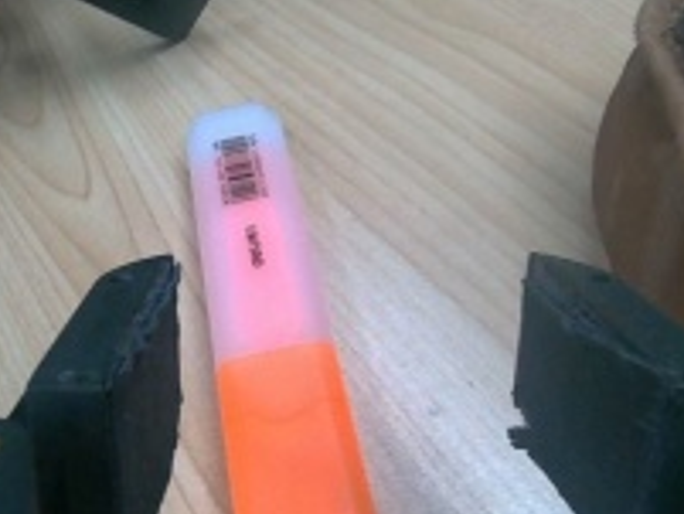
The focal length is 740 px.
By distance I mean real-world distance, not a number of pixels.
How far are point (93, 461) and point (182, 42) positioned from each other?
0.637 feet

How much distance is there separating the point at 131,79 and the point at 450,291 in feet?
0.412

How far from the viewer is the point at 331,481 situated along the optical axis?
0.420ft

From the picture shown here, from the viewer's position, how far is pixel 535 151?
196 mm

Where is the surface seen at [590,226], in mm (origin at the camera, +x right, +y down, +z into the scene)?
(58, -7, 179)

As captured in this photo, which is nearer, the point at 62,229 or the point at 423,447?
the point at 423,447

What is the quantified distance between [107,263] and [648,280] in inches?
4.83

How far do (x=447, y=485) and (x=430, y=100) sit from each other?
0.112 meters

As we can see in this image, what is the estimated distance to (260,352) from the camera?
0.475 feet

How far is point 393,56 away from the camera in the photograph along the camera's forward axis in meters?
0.226

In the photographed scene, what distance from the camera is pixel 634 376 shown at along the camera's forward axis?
0.076 m

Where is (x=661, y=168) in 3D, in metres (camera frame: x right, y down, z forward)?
(0.060, -0.017, 0.145)

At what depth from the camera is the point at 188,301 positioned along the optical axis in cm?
17.2

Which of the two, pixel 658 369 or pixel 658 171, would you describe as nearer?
pixel 658 369

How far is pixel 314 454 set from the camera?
0.131 metres

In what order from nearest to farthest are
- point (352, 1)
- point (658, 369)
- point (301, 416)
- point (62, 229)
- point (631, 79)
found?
point (658, 369) → point (301, 416) → point (631, 79) → point (62, 229) → point (352, 1)

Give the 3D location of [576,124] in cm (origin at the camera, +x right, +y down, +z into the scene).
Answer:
(6.2, -3.5, 20.1)

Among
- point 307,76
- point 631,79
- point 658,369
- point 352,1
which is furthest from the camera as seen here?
point 352,1

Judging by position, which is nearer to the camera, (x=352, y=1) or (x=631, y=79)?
(x=631, y=79)

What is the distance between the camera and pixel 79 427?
69 mm

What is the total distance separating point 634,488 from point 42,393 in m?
0.060

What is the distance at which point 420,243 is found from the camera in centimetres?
17.8
